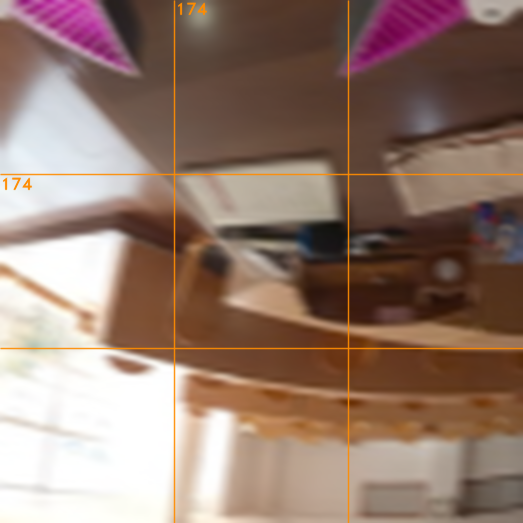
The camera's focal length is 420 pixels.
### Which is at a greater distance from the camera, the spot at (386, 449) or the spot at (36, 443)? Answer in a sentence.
Between the spot at (36, 443) and the spot at (386, 449), the one that lies farther from the camera is the spot at (386, 449).

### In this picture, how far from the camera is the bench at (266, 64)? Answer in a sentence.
The estimated depth of the bench at (266, 64) from the camera is 0.5 meters.

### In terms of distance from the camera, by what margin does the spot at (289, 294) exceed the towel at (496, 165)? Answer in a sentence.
How much farther the spot at (289, 294) is than the towel at (496, 165) from the camera: 1.2 meters.

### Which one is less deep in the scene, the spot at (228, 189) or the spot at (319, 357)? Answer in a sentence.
Comparing the spot at (228, 189) with the spot at (319, 357), the nearer to the camera is the spot at (228, 189).

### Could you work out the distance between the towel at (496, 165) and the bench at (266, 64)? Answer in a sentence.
The estimated distance from the bench at (266, 64) to the towel at (496, 165) is 0.4 meters.

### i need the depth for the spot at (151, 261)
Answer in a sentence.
The estimated depth of the spot at (151, 261) from the camera is 3.0 meters.

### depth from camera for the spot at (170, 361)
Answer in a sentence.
The camera's distance to the spot at (170, 361) comes out to 2.8 meters.

